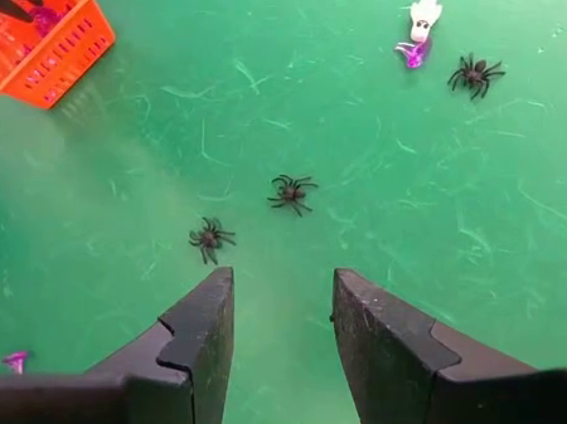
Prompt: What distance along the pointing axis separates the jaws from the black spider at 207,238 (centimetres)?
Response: 17.4 centimetres

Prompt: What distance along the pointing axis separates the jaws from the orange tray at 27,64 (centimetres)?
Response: 23.6 centimetres

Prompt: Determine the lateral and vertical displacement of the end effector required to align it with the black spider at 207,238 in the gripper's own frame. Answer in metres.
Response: 0.044 metres left, 0.059 metres down

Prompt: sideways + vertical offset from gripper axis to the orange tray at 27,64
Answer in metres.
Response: 0.184 metres left, 0.058 metres up

